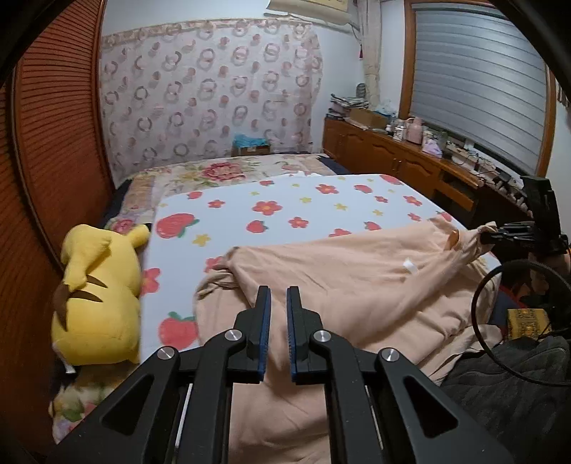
Prompt: Q: distance between the spot at (274, 173) and the spot at (373, 79)?
A) 1.7 meters
B) 15.4 meters
C) 3.5 meters
D) 7.3 meters
Response: A

Prompt: Hey, which is nearer the camera, the spot at (191, 71) or the spot at (373, 79)?
A) the spot at (191, 71)
B) the spot at (373, 79)
Response: A

Prompt: The spot at (368, 217): less than 0.85 meters from camera?
A) No
B) Yes
Response: B

Prompt: From the spot at (235, 400), how far is the spot at (236, 163)?
A) 0.8 meters
B) 1.4 meters
C) 0.4 meters
D) 0.2 meters
Response: B

Prompt: Any idea how far the spot at (368, 217) is from the spot at (220, 328)?
A) 0.6 meters
B) 0.3 meters
Response: B

Prompt: From the camera's point of view, how much farther is the spot at (274, 173) than the spot at (220, 328)?
A) 1.0 meters
B) 2.0 meters
C) 0.6 meters
Response: A

